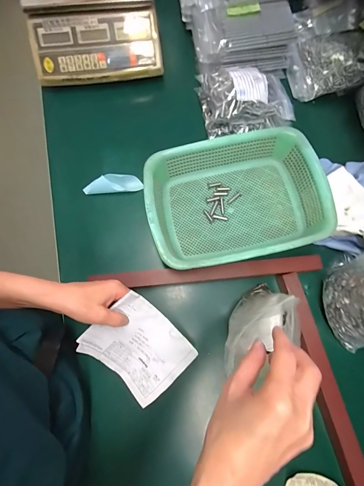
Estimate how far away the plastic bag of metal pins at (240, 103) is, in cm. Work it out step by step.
Edges: (201, 106), (286, 92)
Actual size ≈ 17.3 cm
Size in pixels = sqrt((286 - 201)^2 + (106 - 92)^2) = 86 px
Focal length ≈ 260 px
Distance = focal length * actual size / size in pixels = 260 * 17.3 / 86 = 52.3 cm
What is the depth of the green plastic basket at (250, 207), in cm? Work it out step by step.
Edges: (146, 218), (327, 178)
Actual size ≈ 33.5 cm
Size in pixels = sqrt((327 - 146)^2 + (218 - 178)^2) = 185 px
Distance = focal length * actual size / size in pixels = 260 * 33.5 / 185 = 47.1 cm
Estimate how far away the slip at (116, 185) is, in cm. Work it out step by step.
Edges: (83, 188), (143, 185)
Actual size ≈ 11.7 cm
Size in pixels = sqrt((143 - 83)^2 + (188 - 185)^2) = 60 px
Distance = focal length * actual size / size in pixels = 260 * 11.7 / 60 = 50.7 cm
